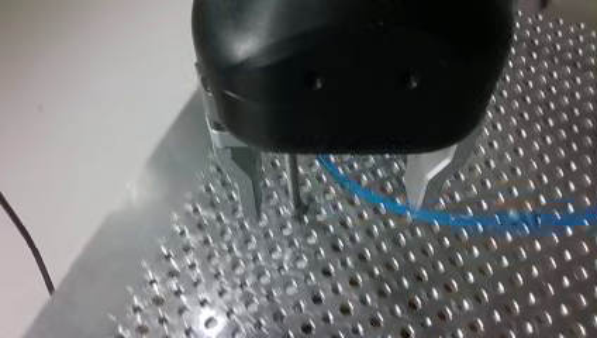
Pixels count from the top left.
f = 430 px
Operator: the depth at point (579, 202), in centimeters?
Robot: about 31.9 centimeters
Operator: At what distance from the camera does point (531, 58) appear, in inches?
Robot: about 15.9 inches
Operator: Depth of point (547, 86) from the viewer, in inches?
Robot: about 15.1 inches
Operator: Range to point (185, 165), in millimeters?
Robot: about 348 millimeters
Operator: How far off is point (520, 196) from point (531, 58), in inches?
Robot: about 6.2 inches
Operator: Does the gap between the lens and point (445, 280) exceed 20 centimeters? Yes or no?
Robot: yes
